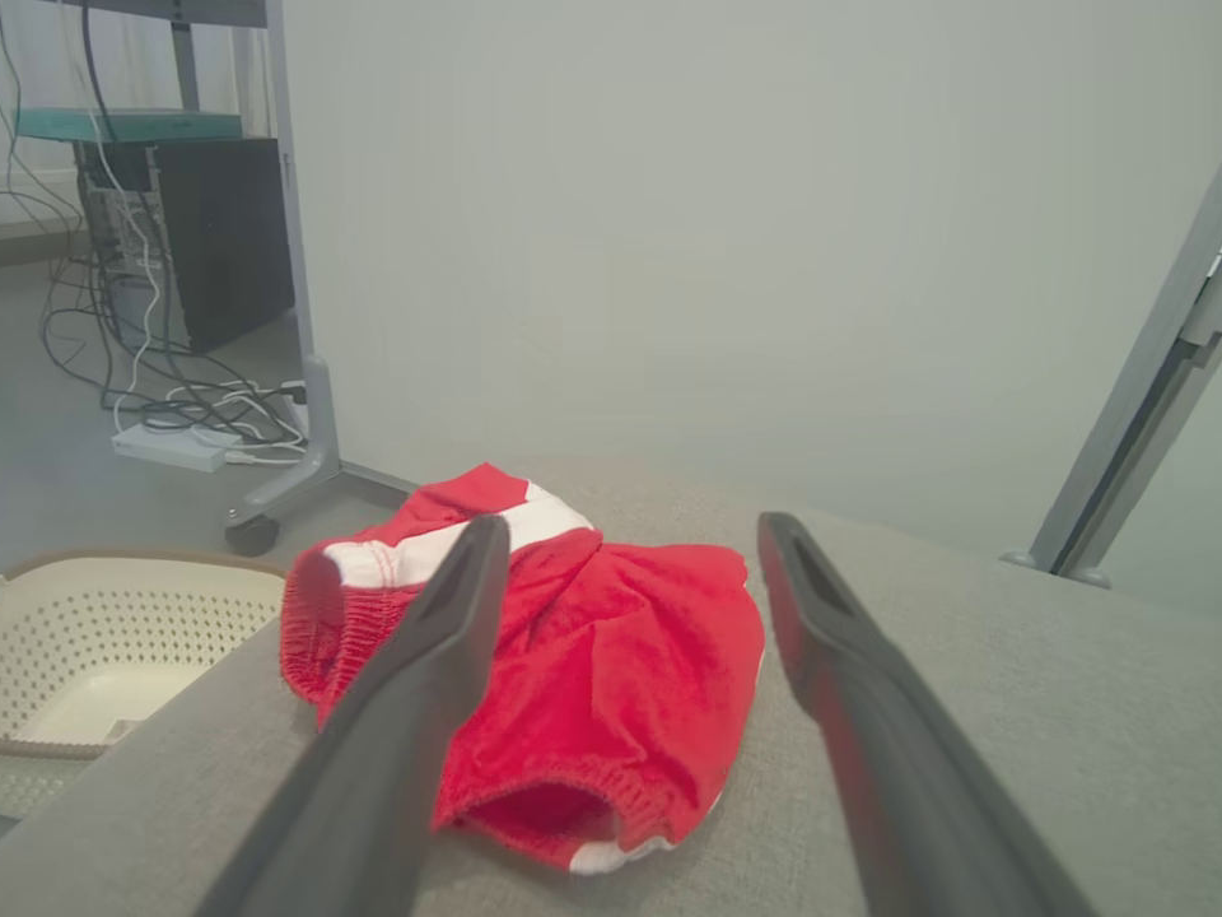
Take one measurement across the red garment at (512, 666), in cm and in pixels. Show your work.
True span ≈ 12.5 cm
Opposite edges: (457, 825), (568, 507)
Span in pixels = √((568 - 457)² + (825 - 507)²) = 337 px
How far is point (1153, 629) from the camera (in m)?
0.348
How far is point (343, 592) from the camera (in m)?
0.201
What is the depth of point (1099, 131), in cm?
49.9
